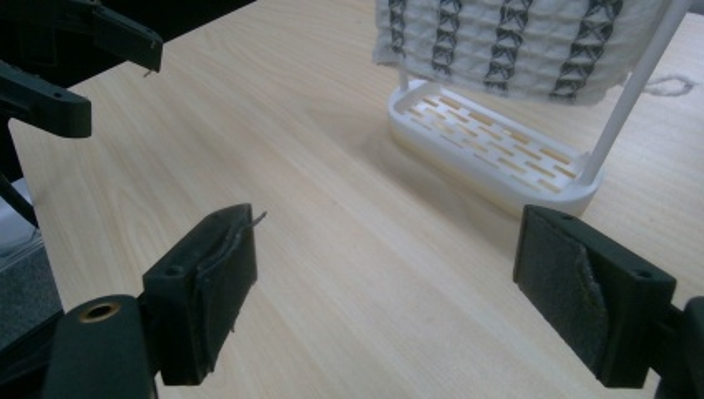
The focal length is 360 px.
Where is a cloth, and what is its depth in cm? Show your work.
Pixel: (548, 50)
Edge pixels: (374, 51), (641, 51)
Span in the image = 641 - 374 = 267 px
Real span ~ 14.0 cm
Depth = focal length * real span / span in the image = 360 * 14.0 / 267 = 18.9 cm
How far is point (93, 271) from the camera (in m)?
0.262
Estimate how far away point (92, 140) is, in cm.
36.5
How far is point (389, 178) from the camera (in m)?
0.277
